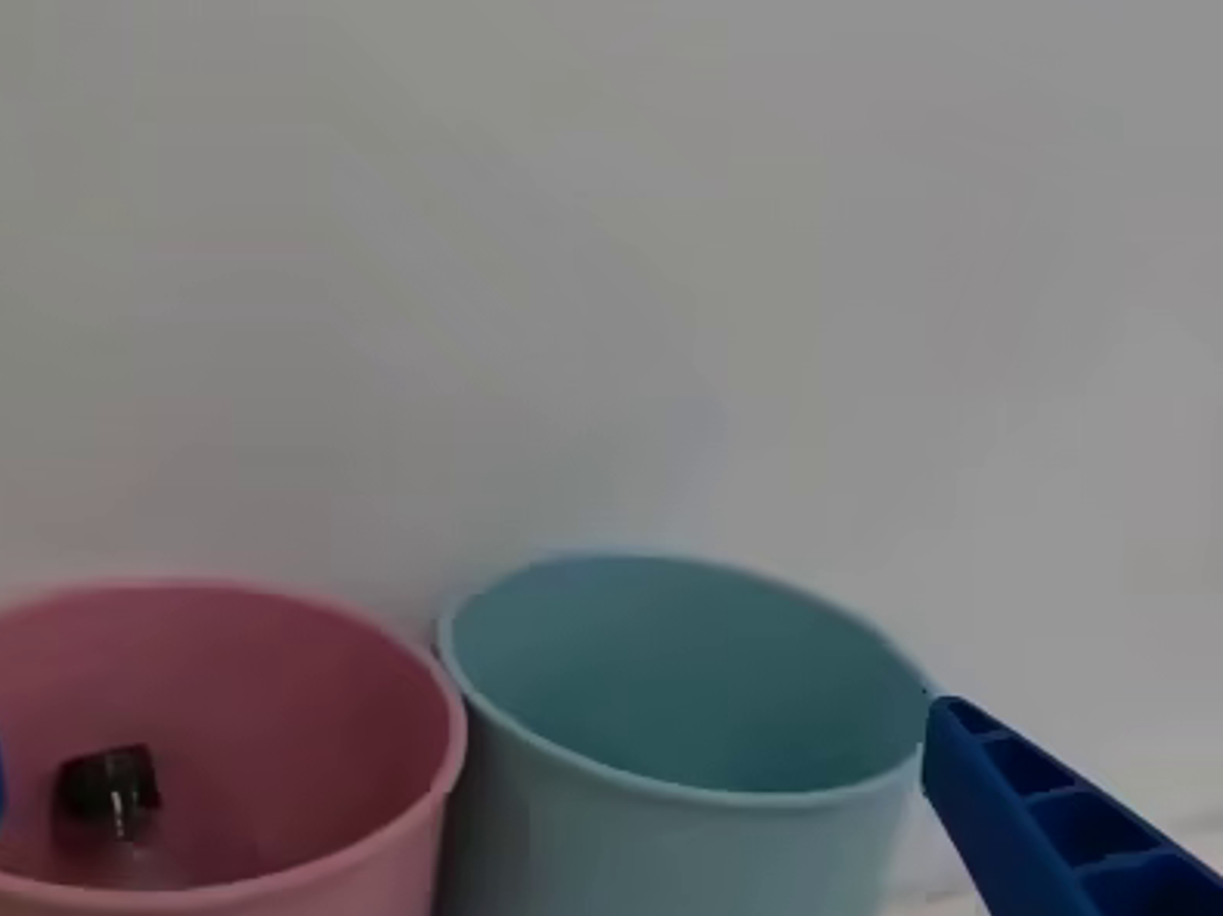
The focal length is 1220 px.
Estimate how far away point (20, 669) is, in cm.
39.1
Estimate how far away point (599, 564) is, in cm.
47.4
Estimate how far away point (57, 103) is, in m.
0.37
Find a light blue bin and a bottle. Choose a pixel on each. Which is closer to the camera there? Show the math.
Light blue bin: at (664, 874), depth: about 34.2 cm
Bottle: at (106, 818), depth: about 40.6 cm
Depths: 34.2 < 40.6
Closer: light blue bin
